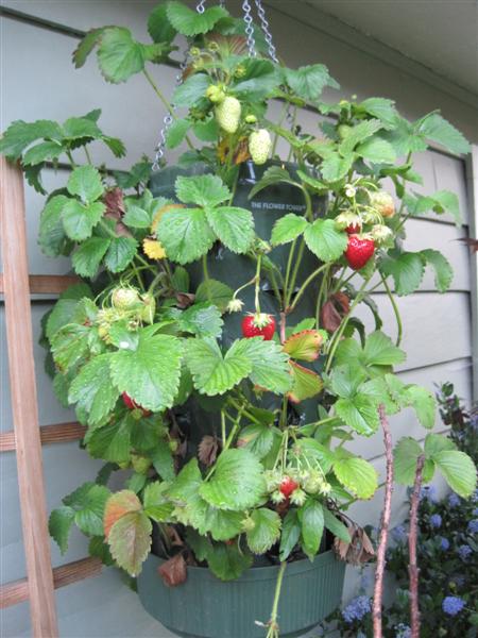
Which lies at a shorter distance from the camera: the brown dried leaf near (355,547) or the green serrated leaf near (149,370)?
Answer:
The green serrated leaf
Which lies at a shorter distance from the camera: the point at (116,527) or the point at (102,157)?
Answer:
The point at (116,527)
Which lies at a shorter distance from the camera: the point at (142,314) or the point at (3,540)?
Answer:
The point at (142,314)
